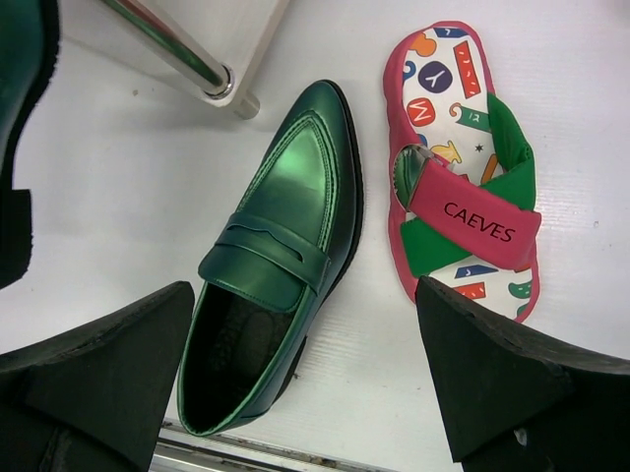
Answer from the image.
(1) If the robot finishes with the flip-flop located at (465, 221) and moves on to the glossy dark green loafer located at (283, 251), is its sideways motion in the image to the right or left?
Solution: left
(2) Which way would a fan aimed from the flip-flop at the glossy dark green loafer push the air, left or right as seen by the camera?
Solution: left
